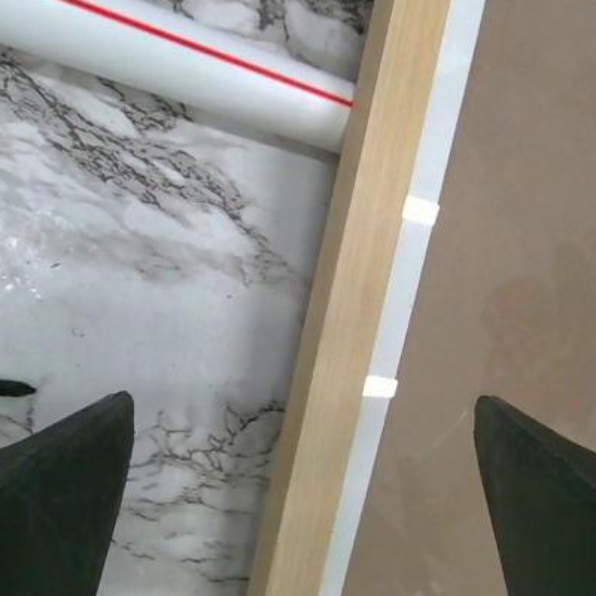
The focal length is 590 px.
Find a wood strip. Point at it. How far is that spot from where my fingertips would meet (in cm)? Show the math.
Where the fingertips would meet: at (303, 409), depth ~ 14.9 cm
Wood strip: at (411, 0), depth ~ 19.3 cm
Ahead = object depth - fingertip depth = 19.3 - 14.9 = 4.4 cm
Right of the fingertips ~ 3.4 cm
Down from the fingertips ~ -13.0 cm
Distance = sqrt(ahead**2 + right**2 + down**2) = sqrt(4.4**2 + 3.4**2 + (-13.0)**2) = 14.1 cm
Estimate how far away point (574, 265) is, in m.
0.263
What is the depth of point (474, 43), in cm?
21.9
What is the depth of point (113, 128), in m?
0.192
